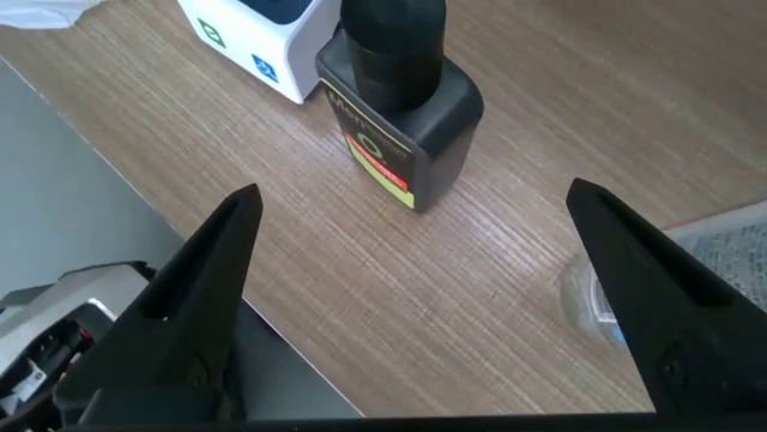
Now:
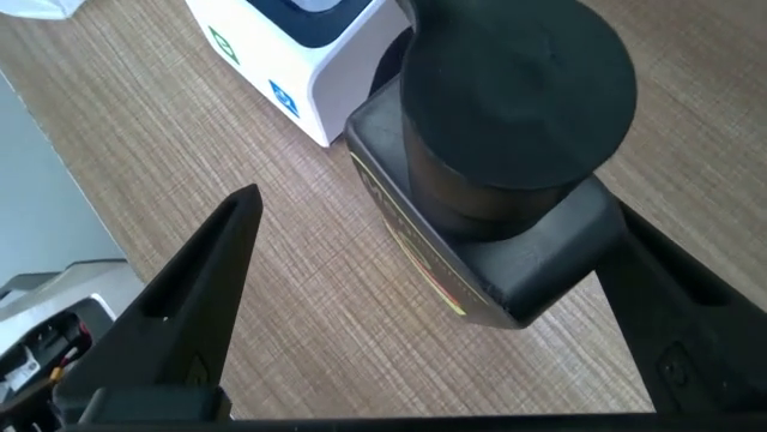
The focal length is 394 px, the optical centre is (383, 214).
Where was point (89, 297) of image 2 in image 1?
[86, 302]
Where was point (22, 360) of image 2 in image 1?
[27, 372]
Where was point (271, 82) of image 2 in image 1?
[253, 55]
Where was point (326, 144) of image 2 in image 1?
[301, 101]
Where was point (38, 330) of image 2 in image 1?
[40, 341]
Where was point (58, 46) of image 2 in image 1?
[66, 50]
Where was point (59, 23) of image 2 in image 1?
[64, 31]
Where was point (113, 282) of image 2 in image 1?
[111, 284]
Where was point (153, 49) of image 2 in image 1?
[150, 44]
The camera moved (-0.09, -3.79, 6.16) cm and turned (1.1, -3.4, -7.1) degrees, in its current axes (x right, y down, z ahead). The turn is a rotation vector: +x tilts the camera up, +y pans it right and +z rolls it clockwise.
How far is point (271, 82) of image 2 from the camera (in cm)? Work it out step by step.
Match in image 1: (253, 55)
Lens distortion: small
With the camera's turn undone = (253, 55) rotated by (-1.1, 3.4, 7.1) degrees = (299, 53)
Shift in y = 53 − 82 = -29 px
Pixels from centre = 53 − 214 = -161 px
Depth = (focal length × move down − pixels from centre × move ahead) / shift = (394 × (-3.79) − (-161) × 6.16) / (-29) = (-1493.26 − (-991.76)) / (-29) = -501.5 / (-29) = 17.3 cm
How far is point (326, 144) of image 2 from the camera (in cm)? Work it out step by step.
Match in image 1: (301, 101)
Lens distortion: small
With the camera's turn undone = (301, 101) rotated by (-1.1, 3.4, 7.1) degrees = (339, 102)
Shift in y = 102 − 144 = -42 px
Pixels from centre = 102 − 214 = -112 px
Depth = (focal length × move down − pixels from centre × move ahead) / shift = (394 × (-3.79) − (-112) × 6.16) / (-42) = (-1493.26 − (-689.92)) / (-42) = -803.34 / (-42) = 19.1 cm
